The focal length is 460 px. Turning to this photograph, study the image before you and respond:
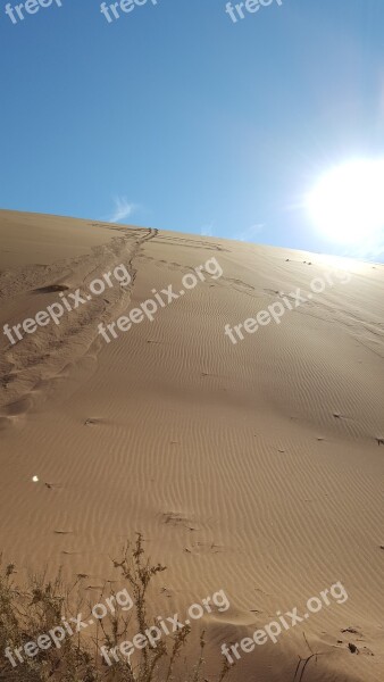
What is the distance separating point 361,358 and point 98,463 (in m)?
5.16

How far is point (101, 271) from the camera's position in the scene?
10164mm

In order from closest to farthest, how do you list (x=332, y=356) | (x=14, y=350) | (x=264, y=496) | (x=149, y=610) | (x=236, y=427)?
(x=149, y=610), (x=264, y=496), (x=236, y=427), (x=14, y=350), (x=332, y=356)

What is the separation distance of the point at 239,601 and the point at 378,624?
89 cm

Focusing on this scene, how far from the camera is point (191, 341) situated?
7.38 meters

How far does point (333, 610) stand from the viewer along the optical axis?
9.89ft

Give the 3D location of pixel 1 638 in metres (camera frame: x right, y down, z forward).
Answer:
(-0.86, 1.34, 2.10)

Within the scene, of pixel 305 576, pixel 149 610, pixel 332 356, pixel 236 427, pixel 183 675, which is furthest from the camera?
pixel 332 356

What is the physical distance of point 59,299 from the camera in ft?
26.8

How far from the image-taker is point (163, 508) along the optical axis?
153 inches

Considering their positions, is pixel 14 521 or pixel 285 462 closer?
pixel 14 521

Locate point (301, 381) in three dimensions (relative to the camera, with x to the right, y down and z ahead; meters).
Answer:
(1.58, 0.58, 6.68)

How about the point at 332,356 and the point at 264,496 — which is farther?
the point at 332,356

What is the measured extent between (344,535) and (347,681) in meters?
1.60

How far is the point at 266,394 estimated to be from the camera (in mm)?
6219

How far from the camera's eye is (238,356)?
7.15 meters

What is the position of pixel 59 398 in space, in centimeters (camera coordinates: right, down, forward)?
(-158, 69, 554)

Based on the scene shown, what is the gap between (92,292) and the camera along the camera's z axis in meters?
8.73

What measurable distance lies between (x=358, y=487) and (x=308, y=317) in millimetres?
5301

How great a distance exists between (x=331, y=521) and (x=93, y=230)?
15.1 meters

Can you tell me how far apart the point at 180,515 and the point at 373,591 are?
1523mm

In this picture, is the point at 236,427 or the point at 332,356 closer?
the point at 236,427

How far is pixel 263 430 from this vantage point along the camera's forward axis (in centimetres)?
535
